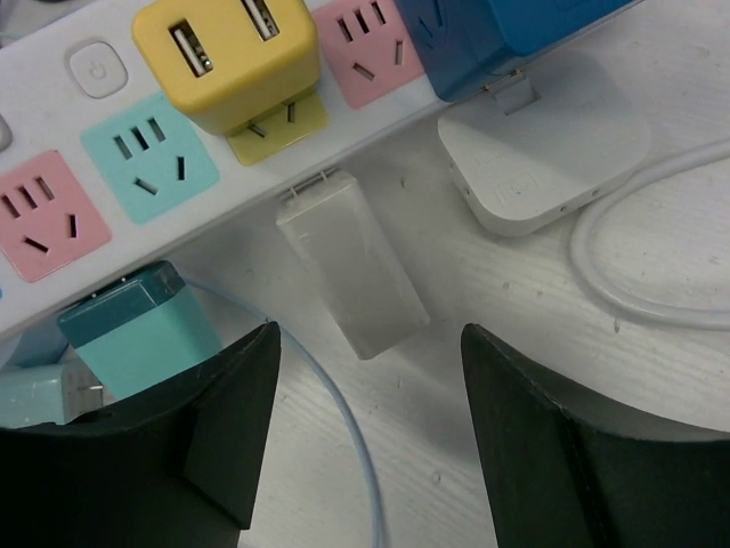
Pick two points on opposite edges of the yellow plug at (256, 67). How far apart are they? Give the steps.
Actual size ~ 4.2 cm
Edges: (148, 67), (319, 67)
Size in the image = 319 - 148 = 171 px
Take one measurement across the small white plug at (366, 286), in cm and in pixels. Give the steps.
Actual size ~ 6.0 cm
Edges: (309, 189), (398, 340)
Size in the image = sqrt((398 - 309)**2 + (340 - 189)**2) = 175 px
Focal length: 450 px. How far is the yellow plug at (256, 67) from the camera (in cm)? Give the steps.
Depth = focal length * actual size / size in the image = 450 * 4.2 / 171 = 11.1 cm
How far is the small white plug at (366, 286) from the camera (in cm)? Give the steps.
Depth = focal length * actual size / size in the image = 450 * 6.0 / 175 = 15.4 cm
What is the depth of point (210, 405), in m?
0.09
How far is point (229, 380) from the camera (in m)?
0.10
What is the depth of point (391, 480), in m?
0.19
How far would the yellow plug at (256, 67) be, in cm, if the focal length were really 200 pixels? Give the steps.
Depth = focal length * actual size / size in the image = 200 * 4.2 / 171 = 4.9 cm
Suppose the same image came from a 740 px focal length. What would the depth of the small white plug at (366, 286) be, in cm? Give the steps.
Depth = focal length * actual size / size in the image = 740 * 6.0 / 175 = 25.4 cm
